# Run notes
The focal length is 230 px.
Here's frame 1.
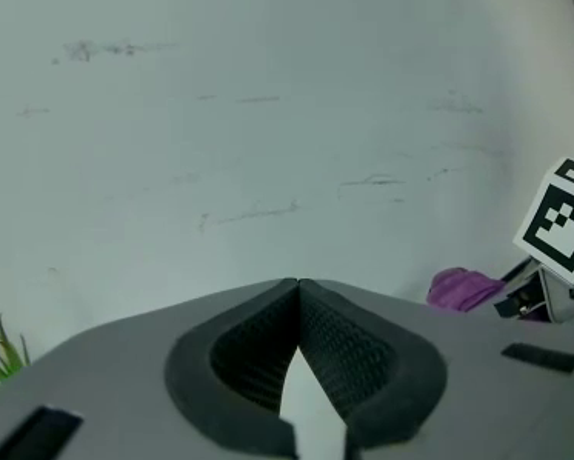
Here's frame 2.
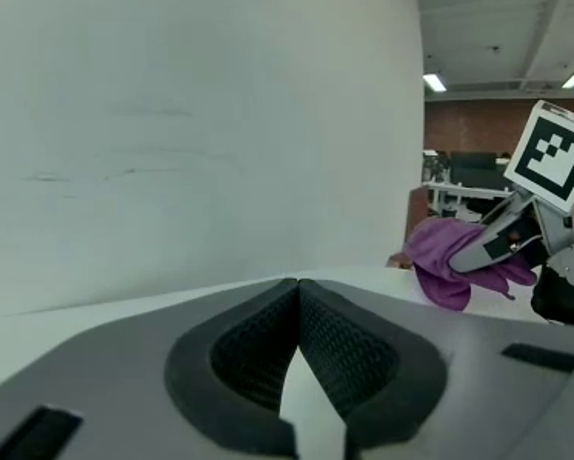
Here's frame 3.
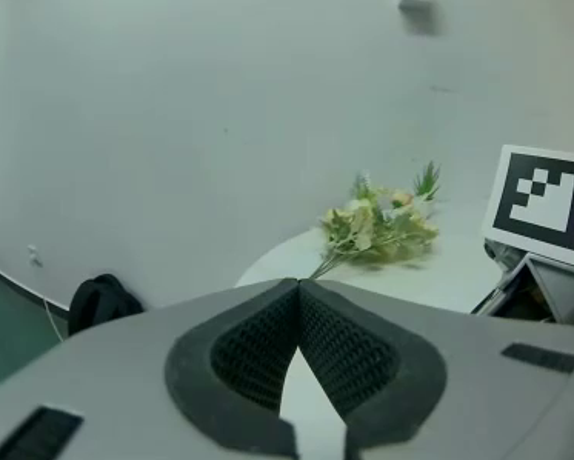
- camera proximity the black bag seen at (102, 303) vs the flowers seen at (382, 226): the flowers
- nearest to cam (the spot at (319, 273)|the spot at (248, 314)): the spot at (248, 314)
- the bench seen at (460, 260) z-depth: 35cm
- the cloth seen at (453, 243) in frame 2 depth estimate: 23cm
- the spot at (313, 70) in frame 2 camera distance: 46cm
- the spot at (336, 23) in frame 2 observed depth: 47cm
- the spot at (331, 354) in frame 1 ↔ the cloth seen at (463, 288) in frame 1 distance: 23cm
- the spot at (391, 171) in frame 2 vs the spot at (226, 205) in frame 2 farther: the spot at (391, 171) in frame 2
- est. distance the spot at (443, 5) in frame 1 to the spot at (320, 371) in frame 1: 41cm
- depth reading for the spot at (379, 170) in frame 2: 83cm
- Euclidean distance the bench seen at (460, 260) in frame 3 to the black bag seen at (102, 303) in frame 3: 104cm
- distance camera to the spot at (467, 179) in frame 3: 56cm
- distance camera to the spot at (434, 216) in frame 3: 52cm
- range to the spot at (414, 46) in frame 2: 95cm
